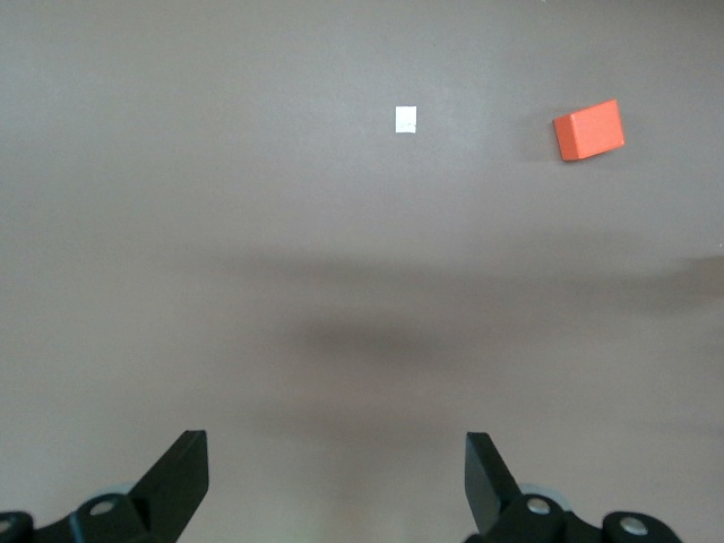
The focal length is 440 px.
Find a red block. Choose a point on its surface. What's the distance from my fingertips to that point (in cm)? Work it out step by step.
Where the fingertips would meet: pixel (338, 442), depth ≈ 16.4 cm
Red block: pixel (592, 130), depth ≈ 46.2 cm
Ahead = object depth − fingertip depth = 46.2 − 16.4 = 29.8 cm
Right of the fingertips ≈ 25.1 cm
Down from the fingertips ≈ -21.7 cm
Distance = √(ahead² + right² + down²) = √(29.8² + 25.1² + (-21.7)²) = 44.6 cm
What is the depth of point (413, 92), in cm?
50.8
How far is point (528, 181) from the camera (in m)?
0.524
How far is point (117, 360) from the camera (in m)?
0.599
